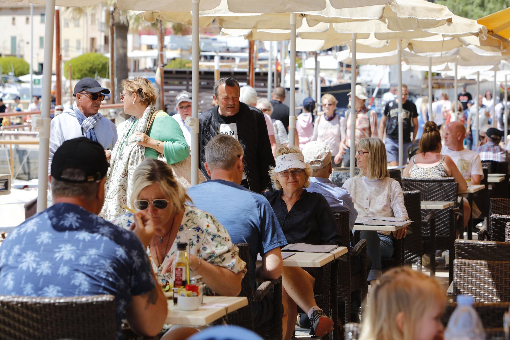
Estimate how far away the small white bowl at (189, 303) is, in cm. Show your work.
Edges: (177, 303), (201, 303)
Physical size ~ 9.5 cm
Size in pixels = 201 - 177 = 24 px
Focal length ~ 1380 px
Depth = focal length * physical size / size in pixels = 1380 * 9.5 / 24 = 546.2 cm
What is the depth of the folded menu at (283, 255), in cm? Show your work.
Edges: (257, 255), (295, 254)
Physical size ~ 21.9 cm
Size in pixels = sqrt((295 - 257)**2 + (255 - 254)**2) = 38 px
Depth = focal length * physical size / size in pixels = 1380 * 21.9 / 38 = 795.3 cm
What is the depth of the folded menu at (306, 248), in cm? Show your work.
Edges: (283, 247), (335, 248)
Physical size ~ 31.9 cm
Size in pixels = sqrt((335 - 283)**2 + (248 - 247)**2) = 52 px
Depth = focal length * physical size / size in pixels = 1380 * 31.9 / 52 = 846.6 cm
